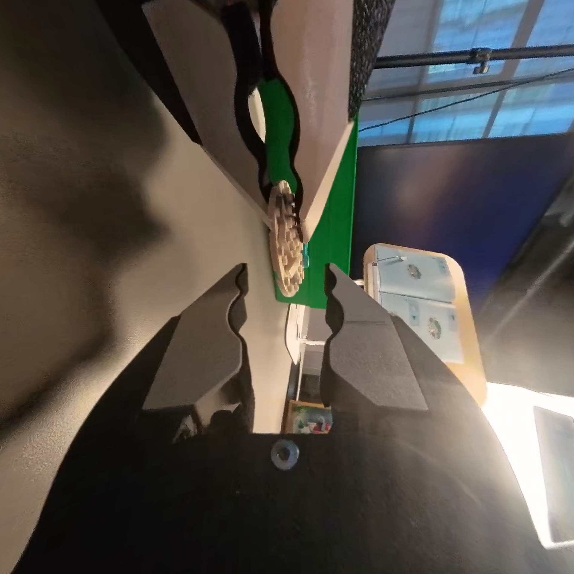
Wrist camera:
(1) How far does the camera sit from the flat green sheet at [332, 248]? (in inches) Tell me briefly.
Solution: Roughly 11.4 inches.
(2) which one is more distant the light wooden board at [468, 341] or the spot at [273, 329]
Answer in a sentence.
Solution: The light wooden board at [468, 341] is the more distant one.
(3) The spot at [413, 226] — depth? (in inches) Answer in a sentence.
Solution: It's 55.9 inches away.
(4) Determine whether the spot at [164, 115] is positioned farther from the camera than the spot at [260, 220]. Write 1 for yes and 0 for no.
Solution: 0
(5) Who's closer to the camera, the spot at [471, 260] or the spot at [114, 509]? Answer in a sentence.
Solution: The spot at [114, 509] is closest.
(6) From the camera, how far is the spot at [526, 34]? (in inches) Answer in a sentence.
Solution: It's roughly 70.4 inches from the lens.
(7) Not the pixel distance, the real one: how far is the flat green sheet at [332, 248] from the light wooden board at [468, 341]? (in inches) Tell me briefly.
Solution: About 16.0 inches, straight-line.
